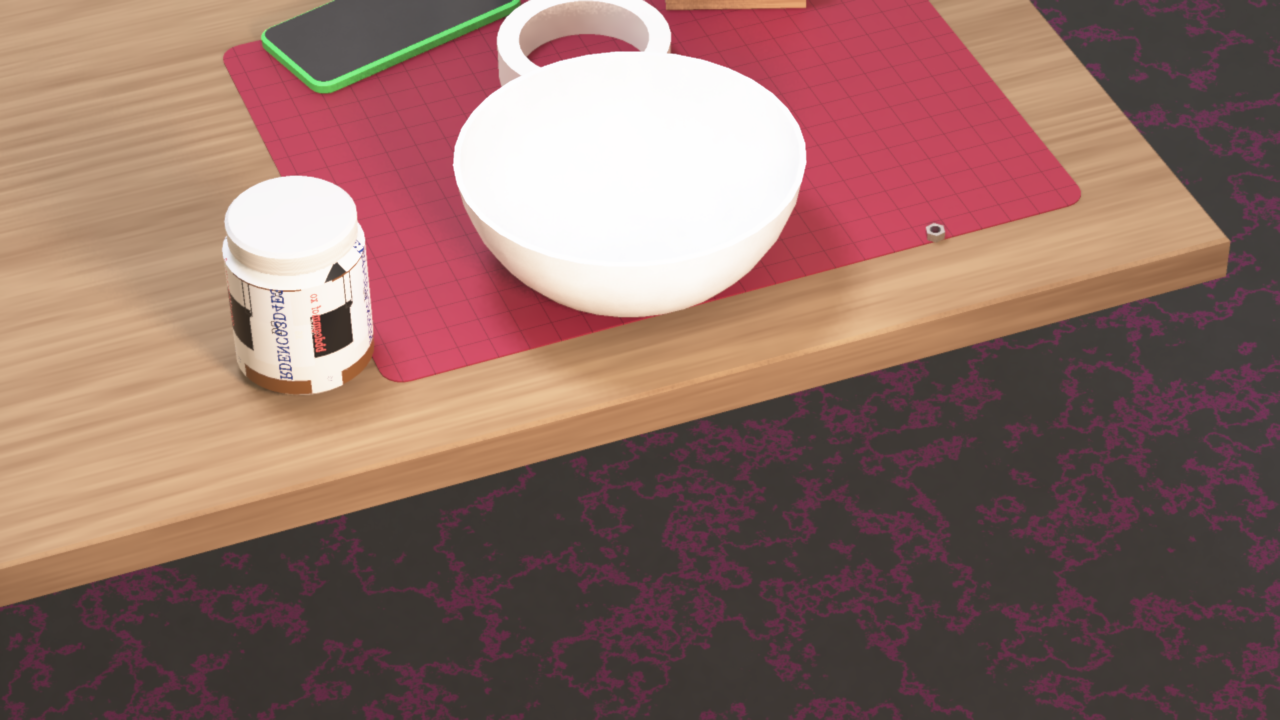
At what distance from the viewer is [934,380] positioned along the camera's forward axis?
2881mm

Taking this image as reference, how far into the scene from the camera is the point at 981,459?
280.2 centimetres

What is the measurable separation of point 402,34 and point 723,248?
1.132 ft

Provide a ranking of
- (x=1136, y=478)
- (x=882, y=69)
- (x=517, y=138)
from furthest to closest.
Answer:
(x=1136, y=478) > (x=882, y=69) > (x=517, y=138)

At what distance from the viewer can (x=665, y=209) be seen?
1785 millimetres

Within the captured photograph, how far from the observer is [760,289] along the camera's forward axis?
174.2 cm

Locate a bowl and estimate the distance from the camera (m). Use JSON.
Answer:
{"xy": [630, 179], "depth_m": 1.794}

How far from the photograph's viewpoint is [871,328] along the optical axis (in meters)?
1.716

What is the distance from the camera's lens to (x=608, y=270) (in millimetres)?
1644

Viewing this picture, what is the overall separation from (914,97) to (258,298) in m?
0.438

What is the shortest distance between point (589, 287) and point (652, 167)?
0.156 metres

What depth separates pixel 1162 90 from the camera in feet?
10.503

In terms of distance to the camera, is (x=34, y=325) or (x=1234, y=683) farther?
(x=1234, y=683)

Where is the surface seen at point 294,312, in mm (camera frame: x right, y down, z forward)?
(-175, -24, 1637)

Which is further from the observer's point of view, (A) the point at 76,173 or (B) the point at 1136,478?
(B) the point at 1136,478

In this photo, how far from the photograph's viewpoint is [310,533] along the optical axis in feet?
9.011

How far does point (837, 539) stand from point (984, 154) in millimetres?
943

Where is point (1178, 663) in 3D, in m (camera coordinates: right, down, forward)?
(0.435, 0.245, 2.616)
